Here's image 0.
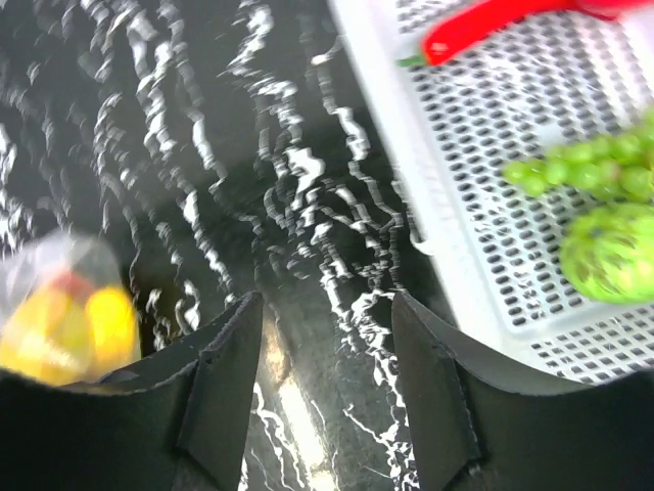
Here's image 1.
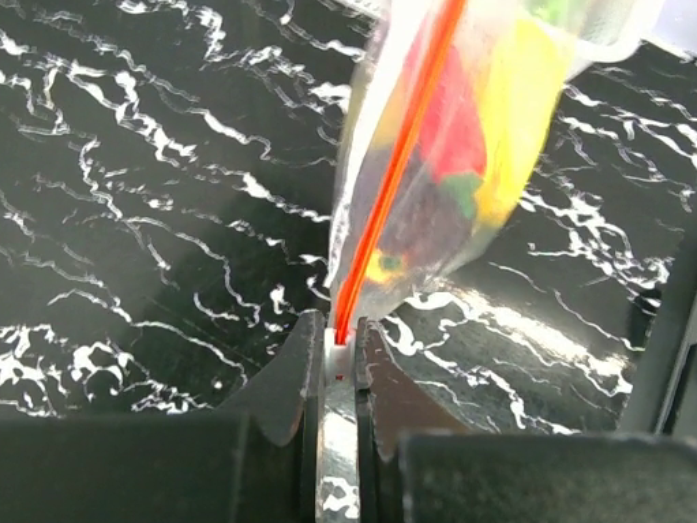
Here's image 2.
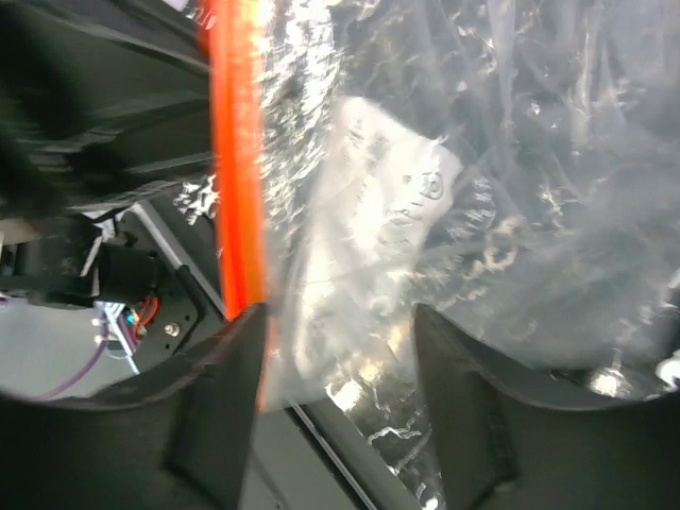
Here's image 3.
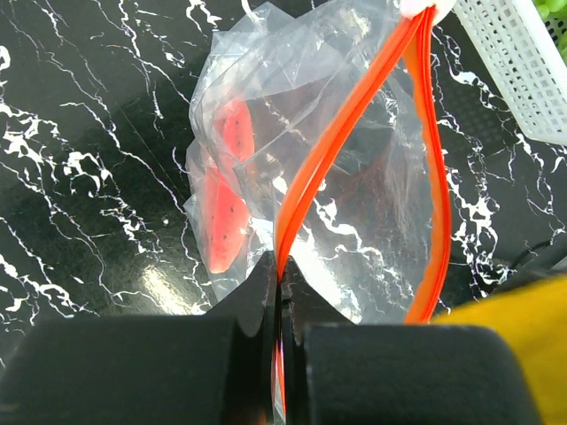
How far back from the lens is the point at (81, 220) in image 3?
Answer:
33.5cm
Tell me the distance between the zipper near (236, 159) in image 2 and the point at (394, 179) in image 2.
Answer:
23.1cm
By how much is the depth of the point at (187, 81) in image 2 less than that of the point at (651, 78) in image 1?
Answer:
43.0cm
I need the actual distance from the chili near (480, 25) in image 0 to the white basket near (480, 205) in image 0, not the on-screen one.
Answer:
14.5cm
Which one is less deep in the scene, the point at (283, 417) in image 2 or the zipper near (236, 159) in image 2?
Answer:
the zipper near (236, 159) in image 2
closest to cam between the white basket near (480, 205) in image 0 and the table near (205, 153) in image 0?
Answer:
the white basket
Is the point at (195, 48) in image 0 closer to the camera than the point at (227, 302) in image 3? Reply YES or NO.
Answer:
NO
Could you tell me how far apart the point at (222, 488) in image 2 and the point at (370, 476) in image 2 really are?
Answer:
25.2cm
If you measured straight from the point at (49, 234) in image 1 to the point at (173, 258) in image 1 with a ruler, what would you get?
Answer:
10.2cm
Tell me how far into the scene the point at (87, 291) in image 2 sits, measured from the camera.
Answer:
38.6cm
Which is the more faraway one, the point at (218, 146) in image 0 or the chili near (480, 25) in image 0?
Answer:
the point at (218, 146) in image 0
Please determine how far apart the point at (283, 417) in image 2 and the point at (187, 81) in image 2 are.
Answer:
30.0cm
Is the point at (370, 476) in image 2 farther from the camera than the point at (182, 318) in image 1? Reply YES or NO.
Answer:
NO
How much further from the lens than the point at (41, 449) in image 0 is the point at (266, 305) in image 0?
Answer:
34.6cm
